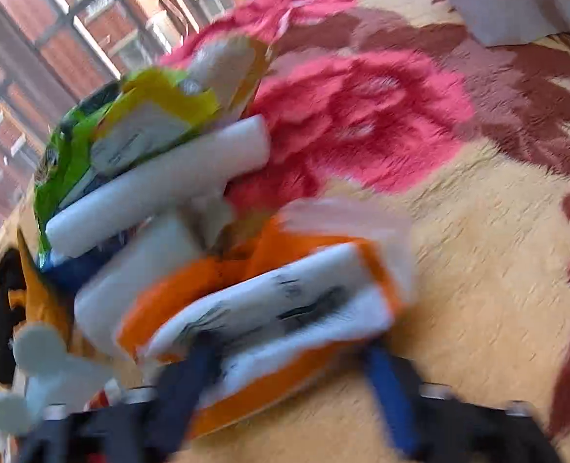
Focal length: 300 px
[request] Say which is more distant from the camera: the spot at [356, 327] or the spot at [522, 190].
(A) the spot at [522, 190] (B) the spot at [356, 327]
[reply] A
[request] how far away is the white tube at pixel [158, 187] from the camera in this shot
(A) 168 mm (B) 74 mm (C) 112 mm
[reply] C
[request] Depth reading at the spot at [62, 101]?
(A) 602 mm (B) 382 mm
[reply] B
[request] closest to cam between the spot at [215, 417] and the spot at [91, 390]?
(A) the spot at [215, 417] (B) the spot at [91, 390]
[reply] A
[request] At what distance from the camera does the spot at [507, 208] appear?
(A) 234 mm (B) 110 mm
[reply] B
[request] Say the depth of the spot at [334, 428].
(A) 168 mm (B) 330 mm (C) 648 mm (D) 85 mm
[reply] D
